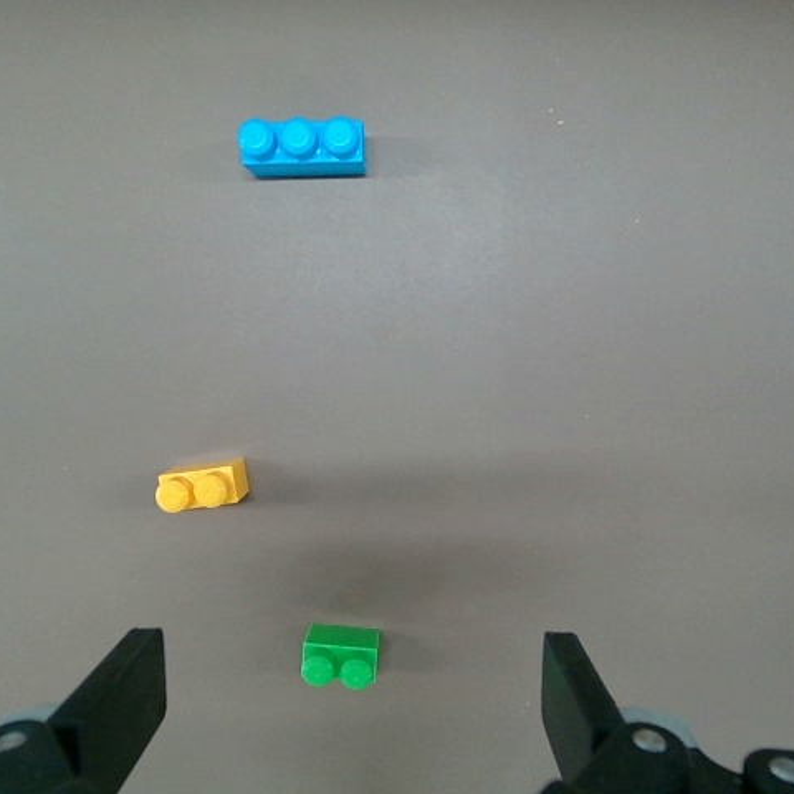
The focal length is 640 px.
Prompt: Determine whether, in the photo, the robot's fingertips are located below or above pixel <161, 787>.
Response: above

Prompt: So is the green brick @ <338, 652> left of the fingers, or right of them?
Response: left

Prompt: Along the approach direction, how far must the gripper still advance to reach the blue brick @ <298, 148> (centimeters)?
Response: ~34.3 centimeters

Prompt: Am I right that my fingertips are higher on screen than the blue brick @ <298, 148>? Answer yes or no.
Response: no

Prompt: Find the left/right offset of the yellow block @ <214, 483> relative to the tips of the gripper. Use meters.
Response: left 0.137 meters

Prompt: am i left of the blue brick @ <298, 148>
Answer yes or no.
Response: no

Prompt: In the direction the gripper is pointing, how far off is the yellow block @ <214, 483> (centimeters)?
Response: ~34.6 centimeters

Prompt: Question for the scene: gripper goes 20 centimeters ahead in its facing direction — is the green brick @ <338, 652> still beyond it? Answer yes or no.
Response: yes

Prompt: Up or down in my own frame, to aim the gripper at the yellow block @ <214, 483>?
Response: down

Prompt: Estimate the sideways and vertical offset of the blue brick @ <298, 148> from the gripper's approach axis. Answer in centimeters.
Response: left 6.5 centimeters / up 22.8 centimeters

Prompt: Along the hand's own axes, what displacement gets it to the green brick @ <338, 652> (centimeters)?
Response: left 3.9 centimeters / down 17.6 centimeters / forward 35.4 centimeters

